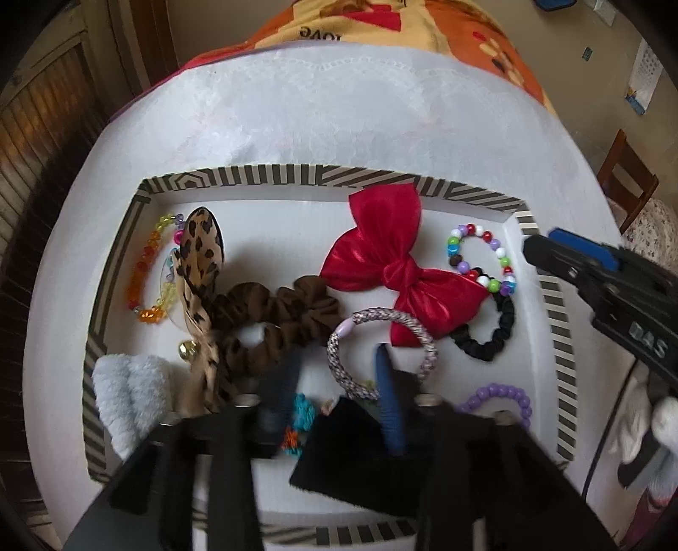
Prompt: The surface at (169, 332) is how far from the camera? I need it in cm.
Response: 14.4

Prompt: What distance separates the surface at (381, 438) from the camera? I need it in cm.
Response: 10.5

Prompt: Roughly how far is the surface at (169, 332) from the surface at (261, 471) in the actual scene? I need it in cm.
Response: 10.5

